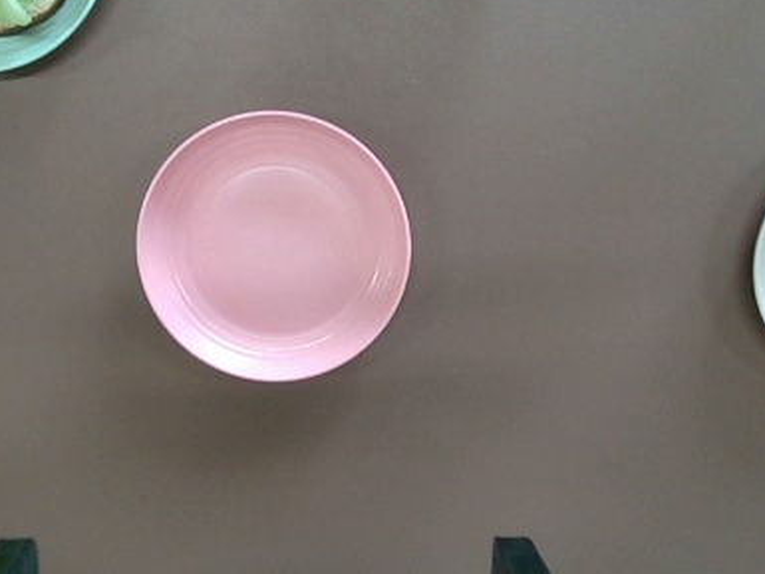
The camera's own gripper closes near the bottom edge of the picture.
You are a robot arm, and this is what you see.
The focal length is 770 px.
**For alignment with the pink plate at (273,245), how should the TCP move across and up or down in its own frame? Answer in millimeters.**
23 millimeters left and 40 millimeters up.

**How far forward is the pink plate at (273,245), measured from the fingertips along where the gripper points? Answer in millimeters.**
418 millimeters.

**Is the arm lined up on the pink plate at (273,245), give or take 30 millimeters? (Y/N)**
N

